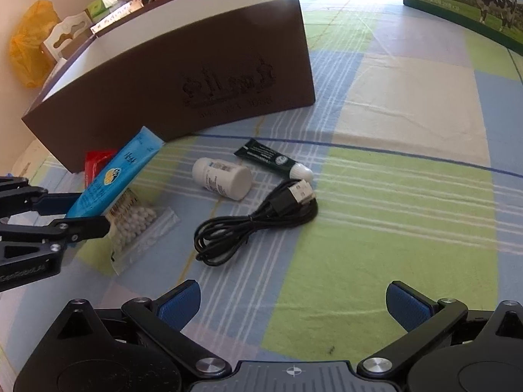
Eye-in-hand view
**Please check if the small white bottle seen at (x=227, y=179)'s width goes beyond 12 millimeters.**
Yes

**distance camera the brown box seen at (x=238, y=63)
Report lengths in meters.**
0.227 meters

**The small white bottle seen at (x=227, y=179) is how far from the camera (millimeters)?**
215 millimeters

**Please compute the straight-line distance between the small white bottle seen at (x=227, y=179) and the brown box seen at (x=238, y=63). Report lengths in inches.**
4.3 inches

